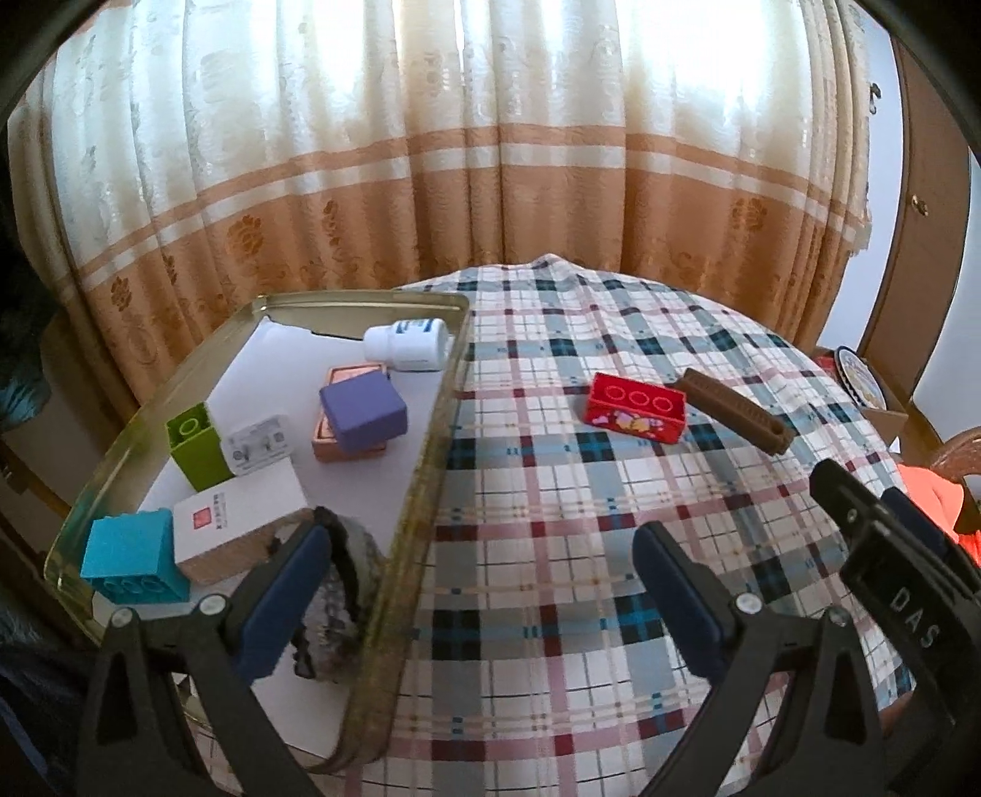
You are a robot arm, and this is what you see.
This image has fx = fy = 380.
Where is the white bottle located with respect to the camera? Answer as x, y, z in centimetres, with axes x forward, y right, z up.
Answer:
(24.2, -4.3, 4.9)
